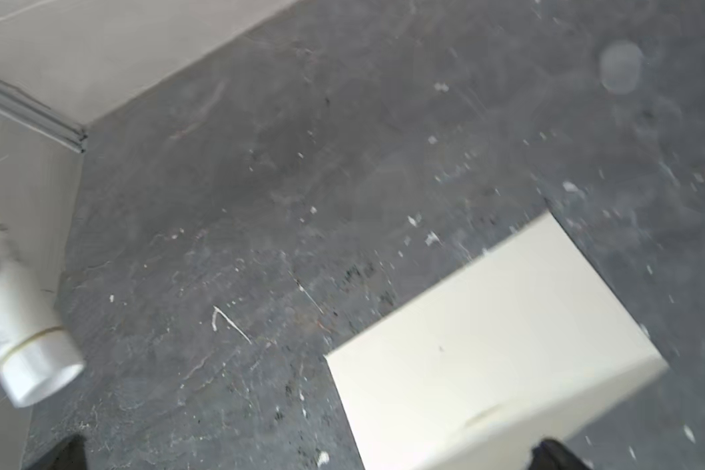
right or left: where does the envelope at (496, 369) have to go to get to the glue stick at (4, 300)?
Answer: left
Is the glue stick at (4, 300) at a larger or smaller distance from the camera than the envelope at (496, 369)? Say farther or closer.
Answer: closer
